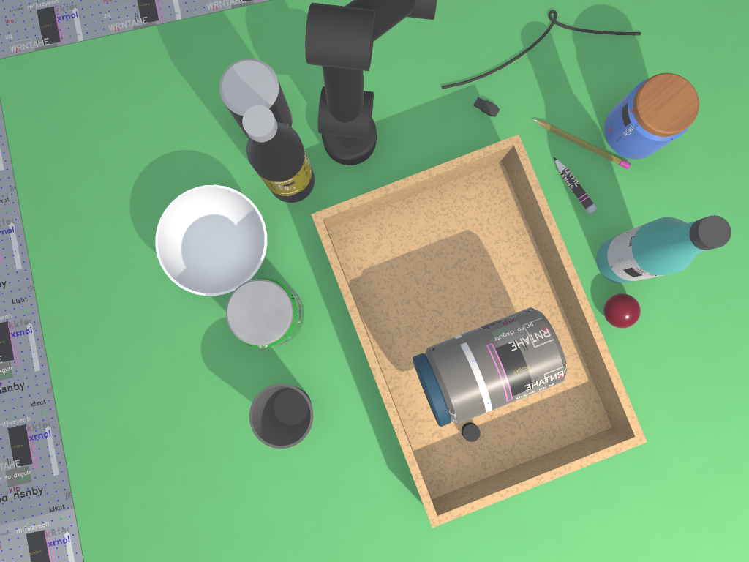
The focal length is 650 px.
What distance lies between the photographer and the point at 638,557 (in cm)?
79.0

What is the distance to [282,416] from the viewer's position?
80.2 centimetres

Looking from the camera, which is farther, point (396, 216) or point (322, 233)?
point (396, 216)

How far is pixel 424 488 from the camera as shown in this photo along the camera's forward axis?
725 mm

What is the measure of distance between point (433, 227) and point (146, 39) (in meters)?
0.45

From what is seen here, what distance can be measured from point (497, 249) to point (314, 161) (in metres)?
0.26

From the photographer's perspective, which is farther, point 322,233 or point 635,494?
point 635,494

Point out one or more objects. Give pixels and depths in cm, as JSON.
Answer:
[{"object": "USB stick", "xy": [486, 107], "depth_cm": 82.6}]

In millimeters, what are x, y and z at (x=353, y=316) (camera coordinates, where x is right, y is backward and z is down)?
(-24, -740, 41)

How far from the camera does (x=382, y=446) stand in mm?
802

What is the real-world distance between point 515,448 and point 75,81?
2.401 ft

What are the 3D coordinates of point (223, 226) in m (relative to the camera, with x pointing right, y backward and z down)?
(-0.192, -0.821, -0.069)

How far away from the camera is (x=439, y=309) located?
2.665 feet

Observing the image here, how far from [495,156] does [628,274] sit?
0.21 metres

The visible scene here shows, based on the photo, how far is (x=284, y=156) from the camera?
0.66m

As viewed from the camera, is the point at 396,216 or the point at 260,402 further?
the point at 396,216

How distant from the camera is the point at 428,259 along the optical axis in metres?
0.82

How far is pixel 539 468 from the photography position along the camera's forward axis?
2.457 feet
